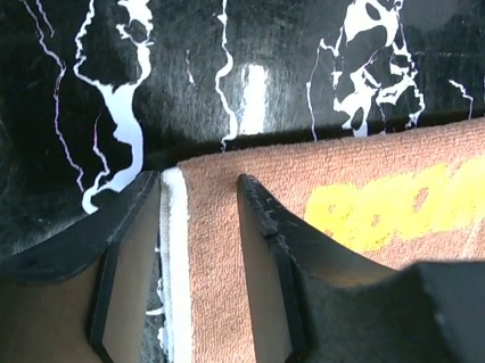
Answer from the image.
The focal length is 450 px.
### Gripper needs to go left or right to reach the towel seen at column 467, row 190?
Right

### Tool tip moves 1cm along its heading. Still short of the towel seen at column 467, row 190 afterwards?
Yes

